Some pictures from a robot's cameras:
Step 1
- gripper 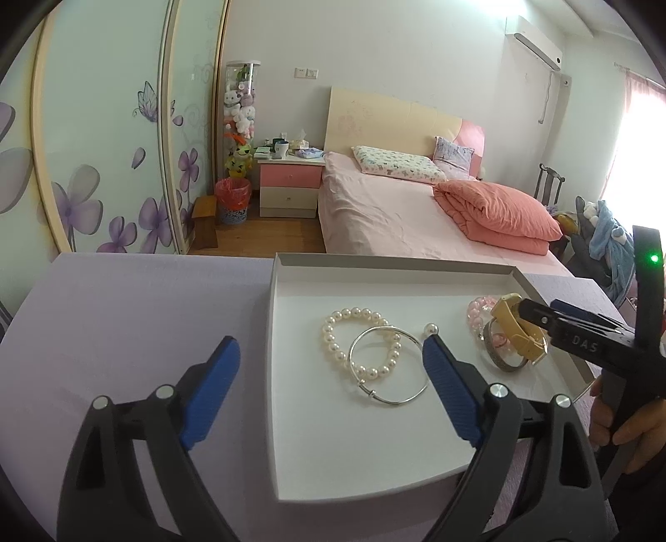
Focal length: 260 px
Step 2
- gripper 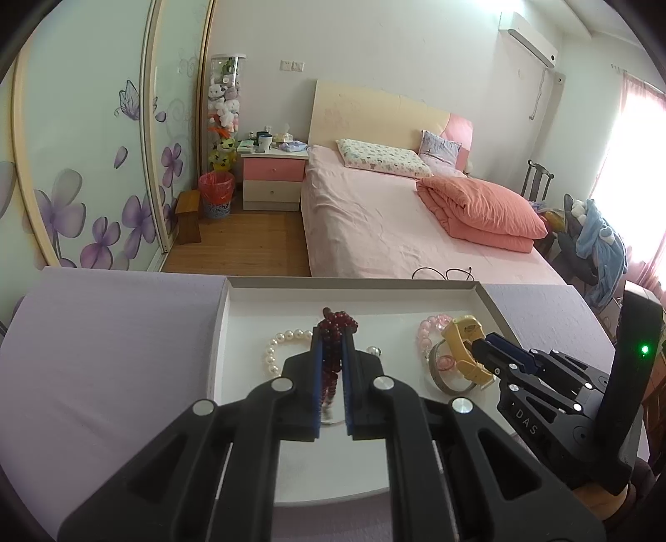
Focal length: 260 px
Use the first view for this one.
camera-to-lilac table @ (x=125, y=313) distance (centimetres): 18.9
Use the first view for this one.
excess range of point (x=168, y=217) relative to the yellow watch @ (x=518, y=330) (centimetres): 97.2
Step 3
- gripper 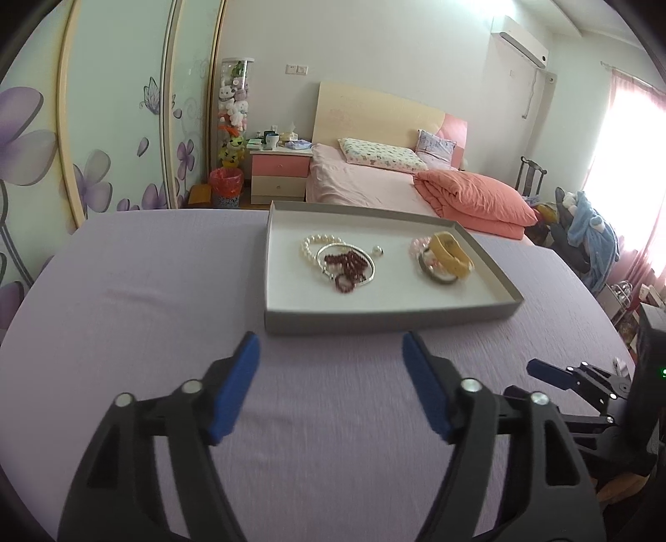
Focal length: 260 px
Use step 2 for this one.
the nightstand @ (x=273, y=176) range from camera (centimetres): 168.8
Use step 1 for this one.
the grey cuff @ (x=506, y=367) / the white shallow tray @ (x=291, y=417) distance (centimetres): 20.1
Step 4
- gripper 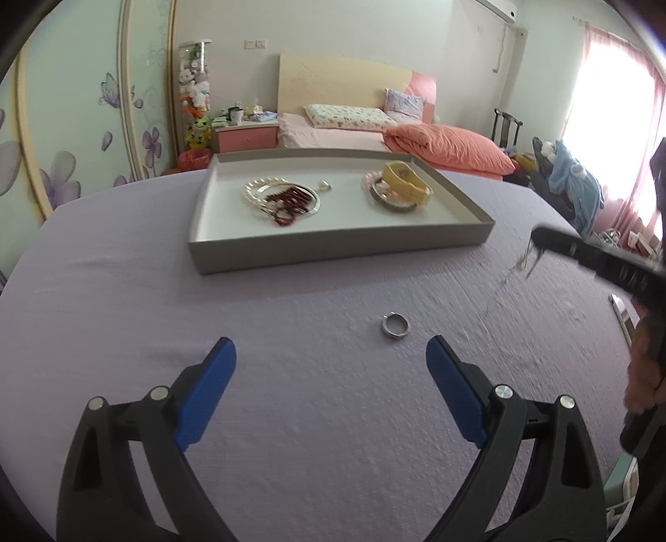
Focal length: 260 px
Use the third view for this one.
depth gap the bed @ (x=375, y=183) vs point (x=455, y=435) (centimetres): 140.4
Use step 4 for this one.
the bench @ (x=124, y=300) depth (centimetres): 16.7
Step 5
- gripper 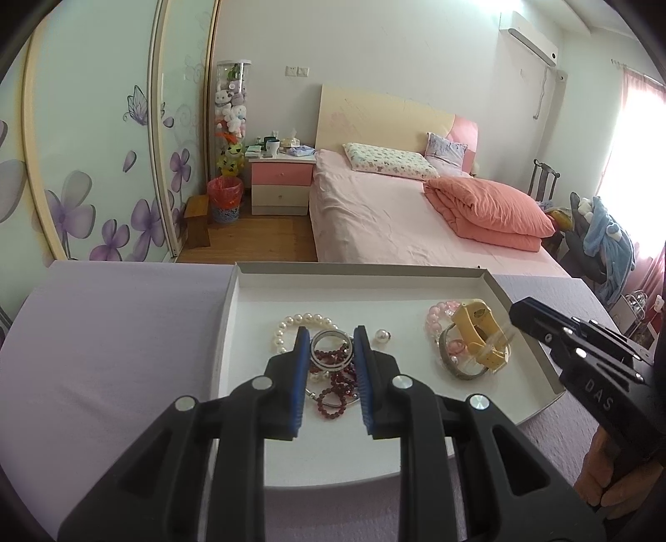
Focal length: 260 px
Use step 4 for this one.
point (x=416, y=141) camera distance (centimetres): 119.9
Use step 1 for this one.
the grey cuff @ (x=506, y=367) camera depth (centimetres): 19.4
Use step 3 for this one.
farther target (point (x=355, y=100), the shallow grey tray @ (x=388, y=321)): point (x=355, y=100)
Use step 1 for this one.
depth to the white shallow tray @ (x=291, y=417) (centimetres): 15.4
